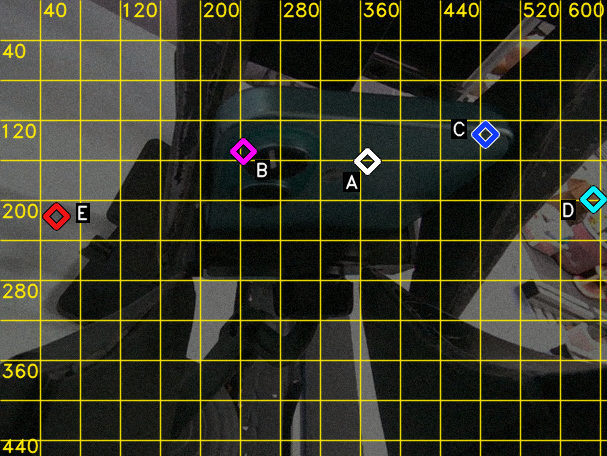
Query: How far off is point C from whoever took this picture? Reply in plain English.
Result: About 0.09 m.
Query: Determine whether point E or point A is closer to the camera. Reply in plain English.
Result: That would be point A.
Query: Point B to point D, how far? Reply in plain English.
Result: Roughly 4.40 m.
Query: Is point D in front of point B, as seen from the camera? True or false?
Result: false
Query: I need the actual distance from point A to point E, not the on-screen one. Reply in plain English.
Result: It comes to 0.32 m.
